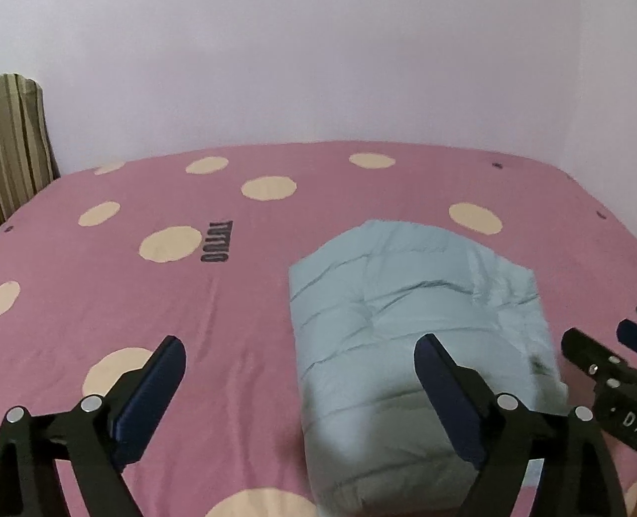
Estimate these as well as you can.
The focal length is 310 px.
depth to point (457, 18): 0.590 metres.
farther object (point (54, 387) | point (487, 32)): Point (487, 32).
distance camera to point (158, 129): 0.776 metres.
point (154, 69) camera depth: 0.665 metres.
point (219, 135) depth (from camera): 0.805 metres.
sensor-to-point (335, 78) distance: 0.720 metres.
